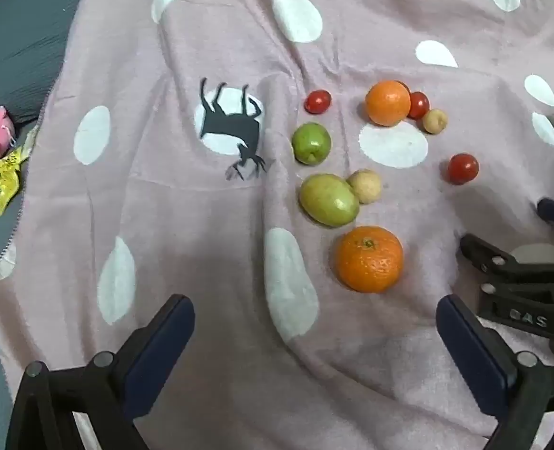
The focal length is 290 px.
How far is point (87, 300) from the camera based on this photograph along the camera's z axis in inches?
7.63

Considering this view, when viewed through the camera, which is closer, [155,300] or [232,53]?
[155,300]

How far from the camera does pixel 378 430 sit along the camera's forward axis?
0.342 ft

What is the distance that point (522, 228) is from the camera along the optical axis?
0.178 meters

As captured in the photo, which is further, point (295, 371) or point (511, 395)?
point (295, 371)

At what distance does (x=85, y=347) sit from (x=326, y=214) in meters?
0.207

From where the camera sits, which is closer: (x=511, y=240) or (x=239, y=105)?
(x=511, y=240)

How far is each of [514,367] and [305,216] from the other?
0.547 feet

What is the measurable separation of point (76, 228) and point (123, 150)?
92 millimetres

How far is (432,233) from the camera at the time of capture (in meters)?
0.192

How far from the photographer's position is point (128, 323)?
17.9 cm

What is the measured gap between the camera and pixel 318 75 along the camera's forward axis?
286 mm

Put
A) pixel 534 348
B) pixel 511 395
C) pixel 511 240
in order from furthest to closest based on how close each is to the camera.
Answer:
pixel 511 240 → pixel 534 348 → pixel 511 395

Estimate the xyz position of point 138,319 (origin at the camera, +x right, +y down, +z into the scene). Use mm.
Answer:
(-98, 65, 180)

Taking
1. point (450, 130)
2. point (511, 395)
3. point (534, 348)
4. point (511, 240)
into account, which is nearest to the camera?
point (511, 395)

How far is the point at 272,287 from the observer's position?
0.511ft

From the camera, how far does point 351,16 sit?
28.5cm

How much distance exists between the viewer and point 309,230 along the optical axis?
0.666ft

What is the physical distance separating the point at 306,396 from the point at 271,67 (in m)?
0.285

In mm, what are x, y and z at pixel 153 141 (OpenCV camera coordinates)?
(-118, -75, 249)

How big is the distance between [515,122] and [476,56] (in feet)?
0.519

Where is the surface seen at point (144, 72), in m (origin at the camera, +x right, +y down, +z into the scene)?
(-0.153, -0.165, 0.269)

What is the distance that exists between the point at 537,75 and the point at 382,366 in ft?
1.682
